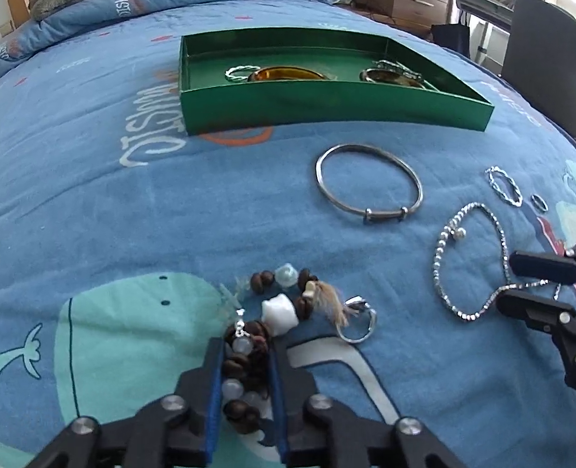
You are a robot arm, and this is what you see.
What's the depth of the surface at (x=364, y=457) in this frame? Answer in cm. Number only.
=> 5.2
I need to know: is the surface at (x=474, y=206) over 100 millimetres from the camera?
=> yes
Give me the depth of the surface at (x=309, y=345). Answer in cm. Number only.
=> 11.9
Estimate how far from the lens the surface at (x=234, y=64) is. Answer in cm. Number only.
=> 30.2
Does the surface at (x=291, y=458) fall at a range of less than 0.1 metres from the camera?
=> yes
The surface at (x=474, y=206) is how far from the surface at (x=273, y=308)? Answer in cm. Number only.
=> 16.0
